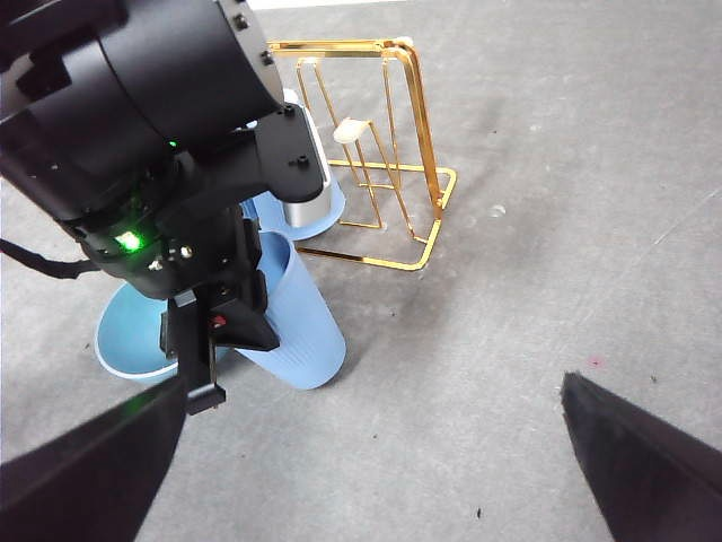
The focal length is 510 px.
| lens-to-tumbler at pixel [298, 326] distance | 32.8 cm |
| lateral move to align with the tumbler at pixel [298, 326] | Left by 4.7 cm |
